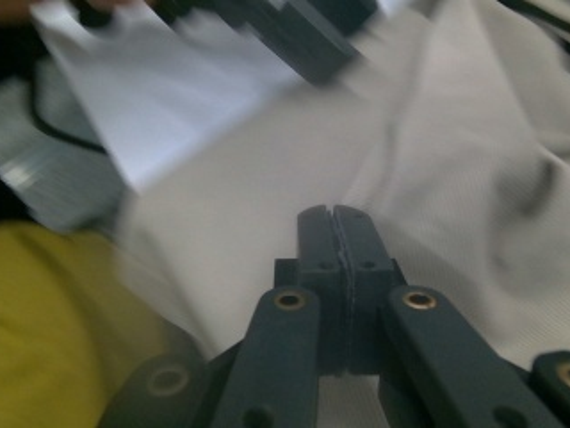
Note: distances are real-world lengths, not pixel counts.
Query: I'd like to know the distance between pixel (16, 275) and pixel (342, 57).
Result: Roughly 24.8 centimetres.
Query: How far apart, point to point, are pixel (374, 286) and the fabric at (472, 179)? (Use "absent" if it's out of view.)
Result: Around 5.0 centimetres.
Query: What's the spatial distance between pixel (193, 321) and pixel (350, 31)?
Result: The distance is about 13.4 centimetres.
